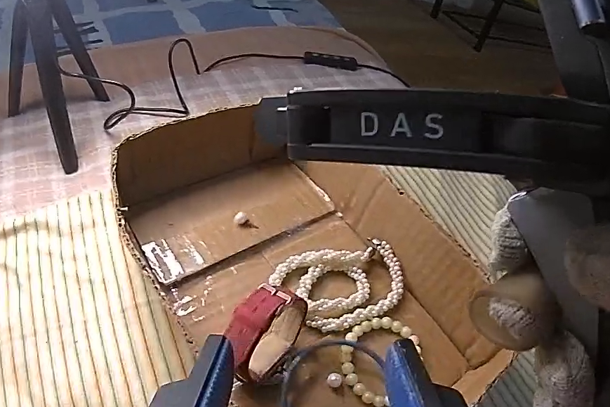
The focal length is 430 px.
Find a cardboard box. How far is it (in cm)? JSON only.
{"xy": [182, 176], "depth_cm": 33.2}
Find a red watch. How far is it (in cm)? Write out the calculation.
Location: (264, 329)
Endpoints: (241, 379), (281, 288)
Span in pixels = sqrt((281 - 241)^2 + (379 - 288)^2) = 99 px
True span: about 5.5 cm
Distance from the camera = focal length * true span / span in pixels = 430 * 5.5 / 99 = 23.9 cm
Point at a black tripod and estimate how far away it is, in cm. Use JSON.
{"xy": [42, 8], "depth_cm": 26.8}
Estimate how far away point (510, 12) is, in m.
2.004
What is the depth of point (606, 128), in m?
0.081
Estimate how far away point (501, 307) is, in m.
0.132
